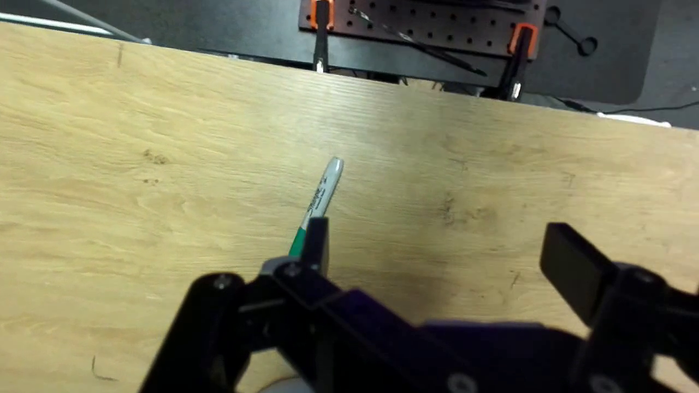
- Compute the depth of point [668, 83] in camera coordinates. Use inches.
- Around 21.7 inches.
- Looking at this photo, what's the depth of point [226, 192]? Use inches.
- Around 17.9 inches.
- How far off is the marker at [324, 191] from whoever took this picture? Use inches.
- Around 17.6 inches.
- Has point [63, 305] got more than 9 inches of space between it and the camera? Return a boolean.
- True
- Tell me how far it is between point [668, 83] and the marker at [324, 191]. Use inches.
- Around 19.6 inches.
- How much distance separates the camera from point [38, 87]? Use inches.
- Around 17.2 inches.
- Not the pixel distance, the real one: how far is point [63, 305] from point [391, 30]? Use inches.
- Around 20.2 inches.
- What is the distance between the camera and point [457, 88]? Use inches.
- Around 20.8 inches.
